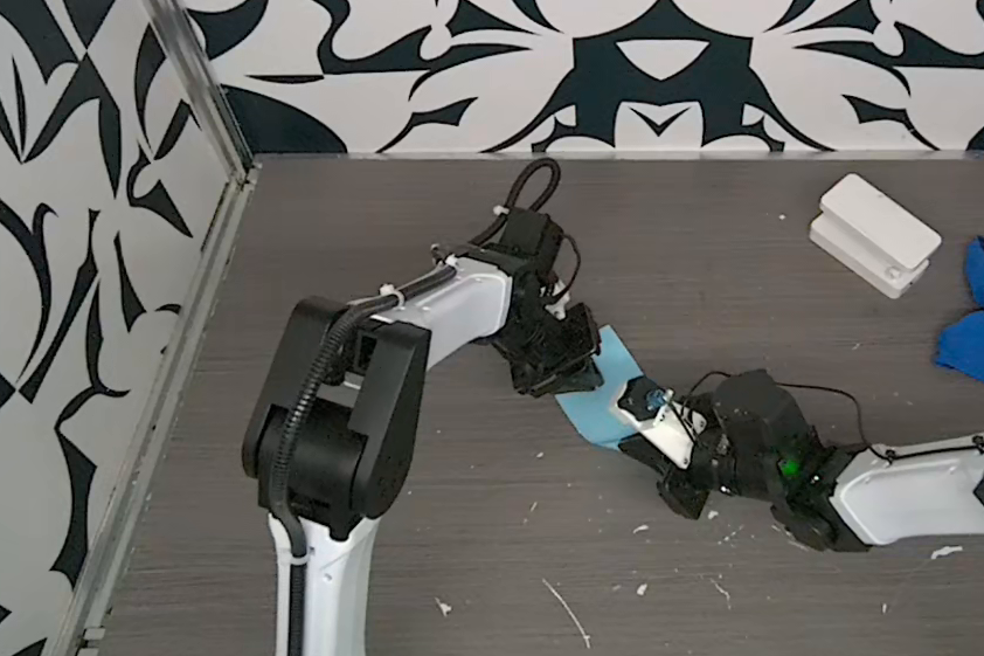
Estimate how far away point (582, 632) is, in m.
0.84
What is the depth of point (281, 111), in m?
1.23
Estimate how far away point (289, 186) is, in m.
1.24
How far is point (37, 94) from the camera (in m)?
0.87
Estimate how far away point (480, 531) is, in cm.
91.0
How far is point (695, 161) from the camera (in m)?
1.29
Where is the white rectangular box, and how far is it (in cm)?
(877, 239), 107.1 cm
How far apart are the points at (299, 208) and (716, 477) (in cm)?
73.9
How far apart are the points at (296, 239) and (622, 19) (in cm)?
52.7
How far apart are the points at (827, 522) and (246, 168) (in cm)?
95.5
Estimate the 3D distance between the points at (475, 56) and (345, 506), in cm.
74.3
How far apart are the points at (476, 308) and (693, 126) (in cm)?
62.7
